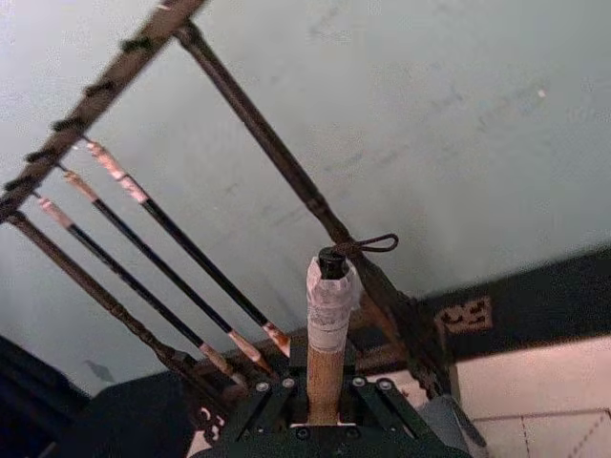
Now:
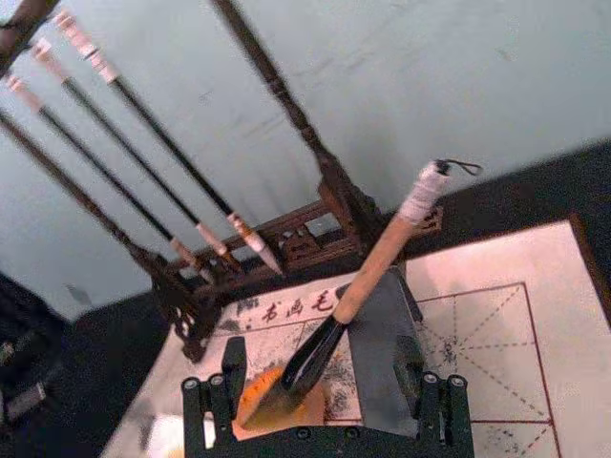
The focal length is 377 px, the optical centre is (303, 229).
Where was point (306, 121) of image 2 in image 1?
[348, 234]
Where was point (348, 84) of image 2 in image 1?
[382, 176]
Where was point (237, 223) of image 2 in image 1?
[272, 333]
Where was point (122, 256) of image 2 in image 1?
hidden
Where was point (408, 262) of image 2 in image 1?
[458, 366]
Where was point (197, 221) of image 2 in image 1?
[229, 329]
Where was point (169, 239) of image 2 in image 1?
[199, 343]
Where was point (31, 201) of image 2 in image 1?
[56, 285]
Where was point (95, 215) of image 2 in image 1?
[123, 318]
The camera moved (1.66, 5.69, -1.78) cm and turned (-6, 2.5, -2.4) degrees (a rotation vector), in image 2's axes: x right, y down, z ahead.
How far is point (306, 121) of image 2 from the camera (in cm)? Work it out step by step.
Match in image 1: (348, 234)
Lens distortion: small
With the camera's turn undone = (348, 234) rotated by (6, -2.5, 2.4) degrees = (332, 196)
Shift in y = 196 - 121 = 75 px
Pixels from centre = 196 - 229 = -33 px
Depth = (focal length * move down - pixels from centre * move ahead) / shift = (377 * 5.69 - (-33) * (-1.78)) / 75 = (2145.13 - 58.74) / 75 = 2086.39 / 75 = 27.8 cm
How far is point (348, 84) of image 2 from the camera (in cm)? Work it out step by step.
Match in image 1: (382, 176)
Lens distortion: small
With the camera's turn undone = (382, 176) rotated by (6, -2.5, 2.4) degrees = (369, 139)
Shift in y = 139 - 84 = 55 px
Pixels from centre = 139 - 229 = -90 px
Depth = (focal length * move down - pixels from centre * move ahead) / shift = (377 * 5.69 - (-90) * (-1.78)) / 55 = (2145.13 - 160.2) / 55 = 1984.93 / 55 = 36.1 cm
